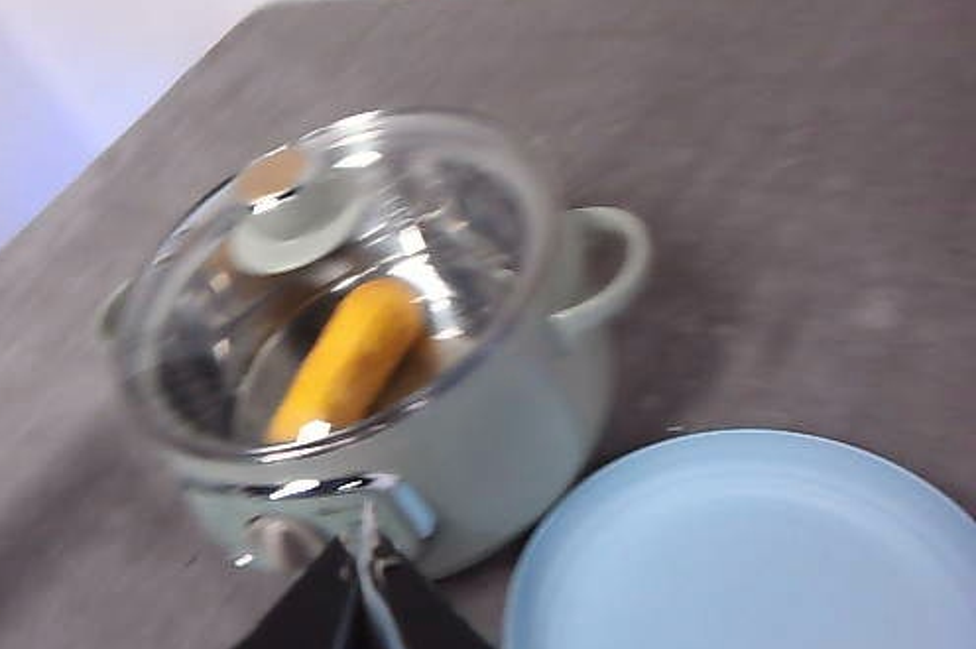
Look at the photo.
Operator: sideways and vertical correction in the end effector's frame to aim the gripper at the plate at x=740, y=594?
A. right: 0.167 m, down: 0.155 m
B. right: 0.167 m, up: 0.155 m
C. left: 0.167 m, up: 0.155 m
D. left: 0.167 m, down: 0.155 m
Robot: A. right: 0.167 m, down: 0.155 m
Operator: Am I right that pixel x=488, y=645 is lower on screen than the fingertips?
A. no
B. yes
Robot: B. yes
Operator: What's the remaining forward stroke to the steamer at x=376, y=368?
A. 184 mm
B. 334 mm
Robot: B. 334 mm
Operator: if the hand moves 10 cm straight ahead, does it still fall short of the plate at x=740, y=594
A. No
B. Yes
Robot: B. Yes
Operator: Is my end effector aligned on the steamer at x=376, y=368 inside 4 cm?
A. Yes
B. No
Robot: B. No
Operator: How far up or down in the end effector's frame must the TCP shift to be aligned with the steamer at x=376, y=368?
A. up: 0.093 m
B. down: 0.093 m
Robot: B. down: 0.093 m
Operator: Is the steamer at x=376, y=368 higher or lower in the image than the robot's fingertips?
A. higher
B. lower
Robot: A. higher
